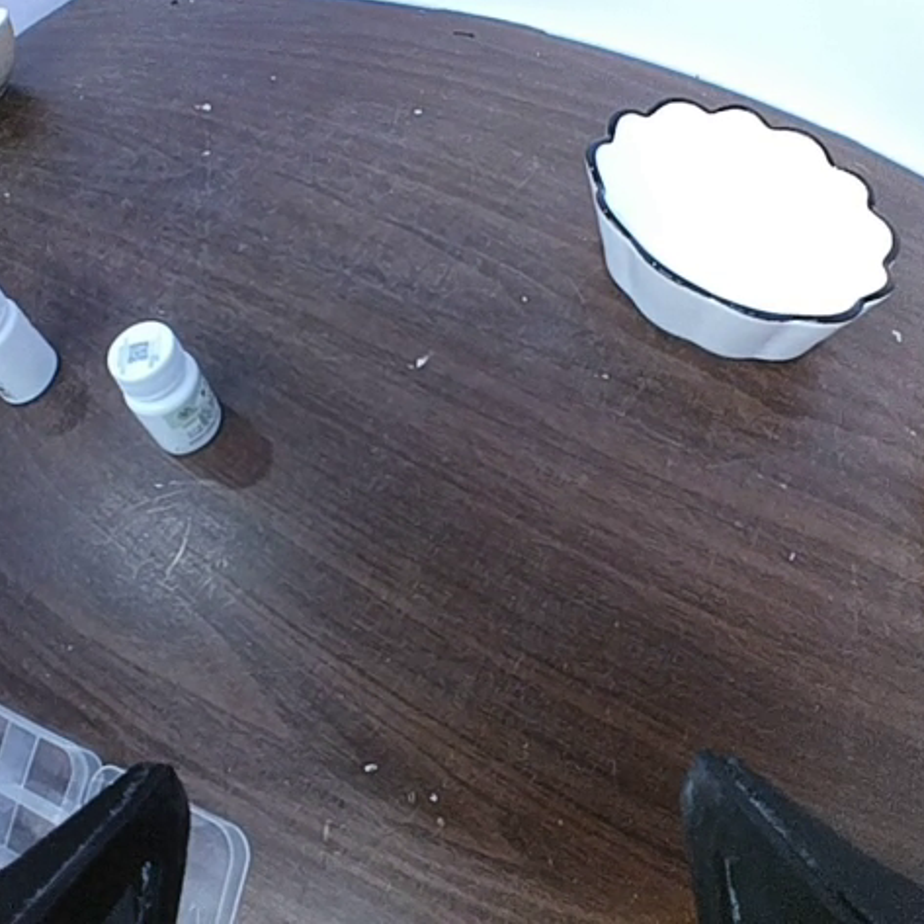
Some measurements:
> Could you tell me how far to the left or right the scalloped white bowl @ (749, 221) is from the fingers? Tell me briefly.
Roughly 15.0 centimetres right.
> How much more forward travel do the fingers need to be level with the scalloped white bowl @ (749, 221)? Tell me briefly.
Estimated 23.1 centimetres.
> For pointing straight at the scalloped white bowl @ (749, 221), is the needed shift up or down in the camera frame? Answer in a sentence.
Go up to aim at the scalloped white bowl @ (749, 221).
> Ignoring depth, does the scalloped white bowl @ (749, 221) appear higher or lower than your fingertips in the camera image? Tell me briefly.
The scalloped white bowl @ (749, 221) is higher in the camera image.
